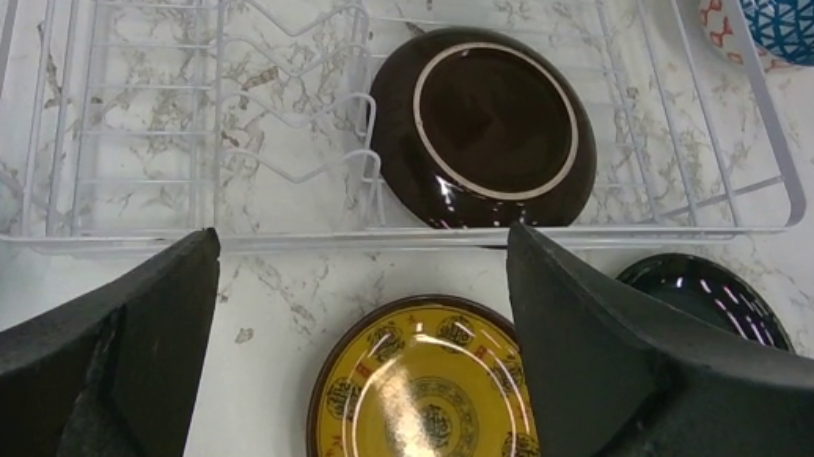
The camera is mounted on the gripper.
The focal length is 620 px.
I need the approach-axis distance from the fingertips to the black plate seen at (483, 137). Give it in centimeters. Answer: 17.6
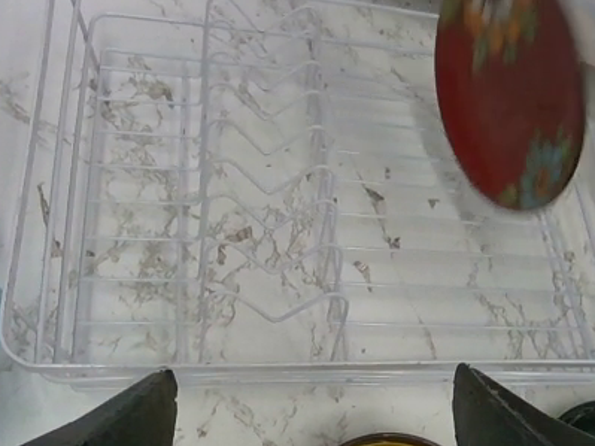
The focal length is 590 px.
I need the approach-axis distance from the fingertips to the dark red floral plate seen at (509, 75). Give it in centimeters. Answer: 23.9
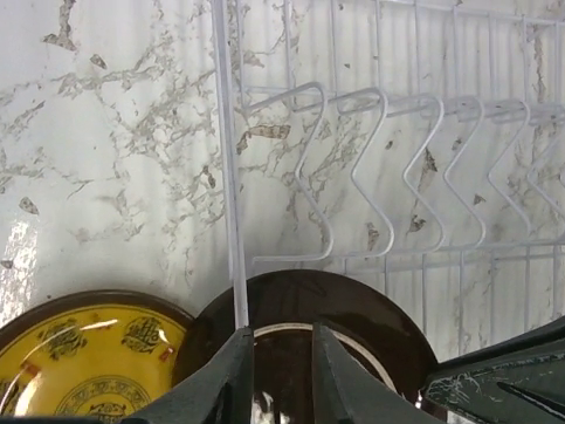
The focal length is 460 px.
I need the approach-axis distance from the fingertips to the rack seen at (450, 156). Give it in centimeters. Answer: 20.4
